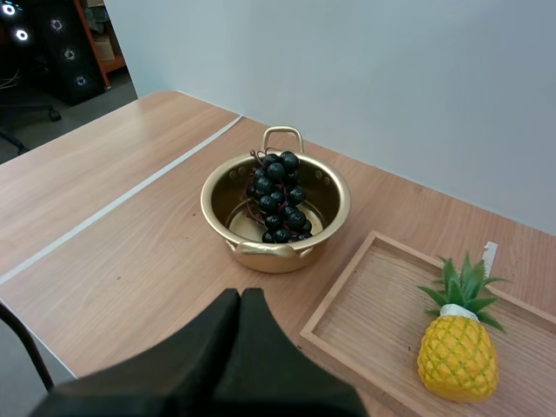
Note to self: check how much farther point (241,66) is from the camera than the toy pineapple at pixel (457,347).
Point (241,66) is 30.0 centimetres farther back.
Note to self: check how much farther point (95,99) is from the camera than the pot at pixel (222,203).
Point (95,99) is 182.0 centimetres farther back.
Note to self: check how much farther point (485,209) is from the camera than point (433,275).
Point (485,209) is 8.8 centimetres farther back.
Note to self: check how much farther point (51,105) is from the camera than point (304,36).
Point (51,105) is 170.5 centimetres farther back.
